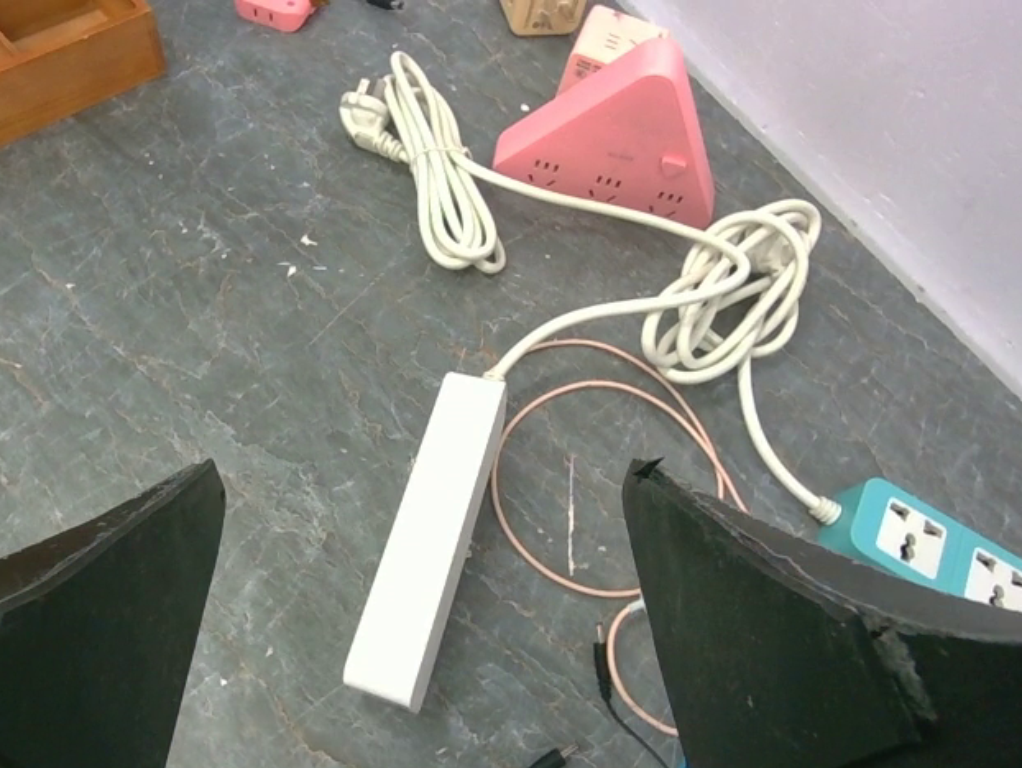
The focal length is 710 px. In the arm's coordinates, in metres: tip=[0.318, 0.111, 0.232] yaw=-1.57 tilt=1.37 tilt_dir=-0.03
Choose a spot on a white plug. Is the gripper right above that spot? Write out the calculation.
White plug: at (401, 624)
Where the gripper would land: (365, 622)
Offset right in the picture: about 0.015 m
Offset up in the picture: about 0.000 m
Picture right, in the arm's axes = (cos(yaw), sin(yaw)) = (cos(-1.57), sin(-1.57)) = (0.001, -1.000)
Picture up, in the arm's axes = (-sin(yaw), cos(yaw)) = (1.000, 0.001)
Move = offset right * picture right + offset up * picture up = 0.015 * (0.001, -1.000) + 0.000 * (1.000, 0.001) = (0.000, -0.015) m
New position = tip + move = (0.318, 0.111) + (0.000, -0.015) = (0.318, 0.096) m
Distance to move = sqrt(0.000^2 + (-0.015)^2) = 0.015 m
Lined up (within 0.02 m)? 0.015 < 0.02, so yes
